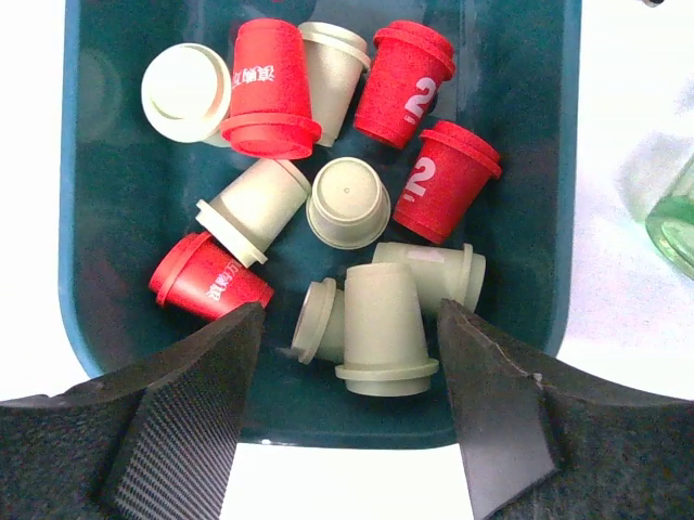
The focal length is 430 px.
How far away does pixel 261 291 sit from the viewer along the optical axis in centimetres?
17.7

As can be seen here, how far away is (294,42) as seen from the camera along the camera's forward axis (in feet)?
0.488

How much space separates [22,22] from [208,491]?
23.3 centimetres

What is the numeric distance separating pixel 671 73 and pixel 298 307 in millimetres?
202

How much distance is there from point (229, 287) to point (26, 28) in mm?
164

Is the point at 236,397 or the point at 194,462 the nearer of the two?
the point at 194,462

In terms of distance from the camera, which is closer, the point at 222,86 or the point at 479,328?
the point at 479,328

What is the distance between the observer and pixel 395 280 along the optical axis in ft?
0.500

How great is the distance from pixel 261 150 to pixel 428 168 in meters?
0.065

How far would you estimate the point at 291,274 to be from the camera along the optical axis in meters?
0.195

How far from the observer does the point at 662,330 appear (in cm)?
19.4

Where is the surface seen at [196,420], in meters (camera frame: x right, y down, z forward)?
(-0.032, 0.033, 0.089)

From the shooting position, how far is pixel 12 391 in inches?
8.03

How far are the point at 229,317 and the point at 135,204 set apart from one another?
0.244 ft

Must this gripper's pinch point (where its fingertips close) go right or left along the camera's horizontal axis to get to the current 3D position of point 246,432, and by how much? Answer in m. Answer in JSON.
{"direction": "left", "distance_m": 0.027}

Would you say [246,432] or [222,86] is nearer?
[246,432]

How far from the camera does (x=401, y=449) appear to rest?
0.134 metres

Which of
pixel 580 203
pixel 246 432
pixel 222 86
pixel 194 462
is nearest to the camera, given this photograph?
pixel 194 462

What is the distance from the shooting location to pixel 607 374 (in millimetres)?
195

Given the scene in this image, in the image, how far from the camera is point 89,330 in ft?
0.454

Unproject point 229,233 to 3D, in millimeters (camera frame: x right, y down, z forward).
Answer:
(-48, -12, 168)

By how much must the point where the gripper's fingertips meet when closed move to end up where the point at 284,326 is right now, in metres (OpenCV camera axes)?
(-0.024, 0.011, 0.047)

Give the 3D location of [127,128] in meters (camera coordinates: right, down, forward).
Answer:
(-0.084, -0.051, 0.160)

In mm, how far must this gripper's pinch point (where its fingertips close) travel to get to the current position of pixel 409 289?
28

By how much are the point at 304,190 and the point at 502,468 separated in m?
0.126

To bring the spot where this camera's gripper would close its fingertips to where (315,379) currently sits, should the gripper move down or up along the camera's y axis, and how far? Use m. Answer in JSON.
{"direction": "down", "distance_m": 0.030}

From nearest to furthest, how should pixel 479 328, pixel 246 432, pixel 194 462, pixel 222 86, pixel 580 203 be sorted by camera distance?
1. pixel 194 462
2. pixel 479 328
3. pixel 246 432
4. pixel 222 86
5. pixel 580 203
